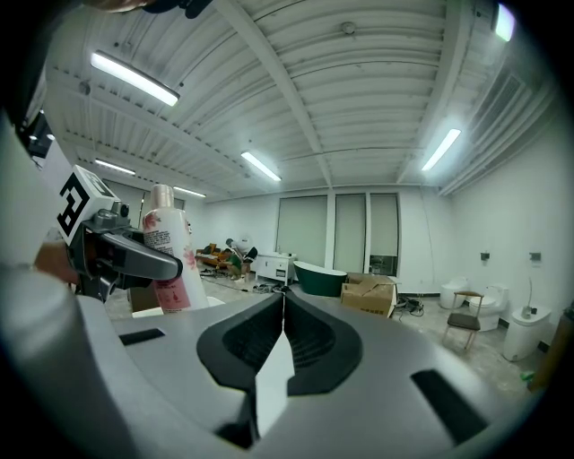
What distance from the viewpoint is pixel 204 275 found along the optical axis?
11.397 ft

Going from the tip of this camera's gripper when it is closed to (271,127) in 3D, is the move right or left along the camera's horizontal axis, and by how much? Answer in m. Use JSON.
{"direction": "left", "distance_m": 0.232}

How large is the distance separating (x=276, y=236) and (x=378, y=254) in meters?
2.991

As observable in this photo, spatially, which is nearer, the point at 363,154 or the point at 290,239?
the point at 363,154

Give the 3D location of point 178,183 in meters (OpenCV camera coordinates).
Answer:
(-3.965, -1.595, 4.071)

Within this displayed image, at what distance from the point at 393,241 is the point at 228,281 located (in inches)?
175.62

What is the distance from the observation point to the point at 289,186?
13.172 feet

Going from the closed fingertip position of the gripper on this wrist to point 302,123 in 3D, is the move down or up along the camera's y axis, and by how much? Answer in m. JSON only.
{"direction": "up", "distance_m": 1.440}

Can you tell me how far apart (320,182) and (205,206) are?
18.283 feet

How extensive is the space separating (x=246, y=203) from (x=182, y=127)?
11.137 feet

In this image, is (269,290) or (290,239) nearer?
(269,290)

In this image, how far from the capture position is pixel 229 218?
17.307 ft

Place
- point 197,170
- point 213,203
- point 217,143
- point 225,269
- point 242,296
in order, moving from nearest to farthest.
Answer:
point 217,143, point 242,296, point 197,170, point 225,269, point 213,203

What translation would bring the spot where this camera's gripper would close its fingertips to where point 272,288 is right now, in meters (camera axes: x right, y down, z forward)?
(-0.317, 1.372, 2.862)

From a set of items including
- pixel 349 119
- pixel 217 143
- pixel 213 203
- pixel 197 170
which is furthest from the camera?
pixel 213 203

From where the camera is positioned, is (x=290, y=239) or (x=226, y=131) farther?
(x=290, y=239)

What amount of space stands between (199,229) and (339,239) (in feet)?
19.758

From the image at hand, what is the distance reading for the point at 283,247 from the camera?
418.5 centimetres

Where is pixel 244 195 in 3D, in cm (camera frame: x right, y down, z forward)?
(-154.8, -114.6, 483.2)

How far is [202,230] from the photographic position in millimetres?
5912

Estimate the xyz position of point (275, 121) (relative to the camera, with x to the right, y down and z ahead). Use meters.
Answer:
(-0.159, -1.607, 1.759)

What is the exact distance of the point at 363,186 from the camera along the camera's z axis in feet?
10.834

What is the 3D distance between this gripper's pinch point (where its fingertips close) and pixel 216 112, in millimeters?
2453

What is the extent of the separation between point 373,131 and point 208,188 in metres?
4.958

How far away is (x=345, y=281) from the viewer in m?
2.756

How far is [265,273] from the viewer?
12.157 ft

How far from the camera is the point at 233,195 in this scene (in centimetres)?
504.4
